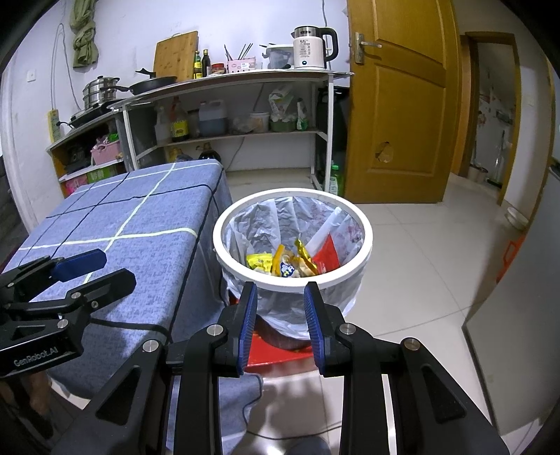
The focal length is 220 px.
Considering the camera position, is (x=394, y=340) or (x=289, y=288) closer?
(x=289, y=288)

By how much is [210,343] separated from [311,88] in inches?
54.59

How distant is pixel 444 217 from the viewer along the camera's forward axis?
107.3cm

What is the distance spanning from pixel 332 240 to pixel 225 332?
0.310 metres

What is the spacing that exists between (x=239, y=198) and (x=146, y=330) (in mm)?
1176

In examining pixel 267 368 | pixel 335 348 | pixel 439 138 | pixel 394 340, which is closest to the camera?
pixel 335 348

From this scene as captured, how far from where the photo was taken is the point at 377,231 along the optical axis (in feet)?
3.176

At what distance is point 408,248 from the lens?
0.860 m

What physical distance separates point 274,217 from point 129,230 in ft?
0.883

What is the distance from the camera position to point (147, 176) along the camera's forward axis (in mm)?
496

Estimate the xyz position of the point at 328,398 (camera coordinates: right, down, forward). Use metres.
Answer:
(0.124, 0.407, 0.414)

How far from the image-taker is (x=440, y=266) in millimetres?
750

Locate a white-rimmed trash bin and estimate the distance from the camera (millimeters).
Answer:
(224,261), 262 millimeters

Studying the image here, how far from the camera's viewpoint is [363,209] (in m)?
1.138

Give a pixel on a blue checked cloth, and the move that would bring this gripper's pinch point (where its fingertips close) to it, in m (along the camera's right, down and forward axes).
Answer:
[140, 223], offset (-0.228, -0.055, 0.170)

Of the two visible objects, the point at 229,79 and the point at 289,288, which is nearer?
the point at 289,288

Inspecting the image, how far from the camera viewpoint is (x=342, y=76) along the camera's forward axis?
741 millimetres

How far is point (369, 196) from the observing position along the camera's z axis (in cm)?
115.3

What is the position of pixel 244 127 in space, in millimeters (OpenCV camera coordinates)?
(-189, -594, 1070)
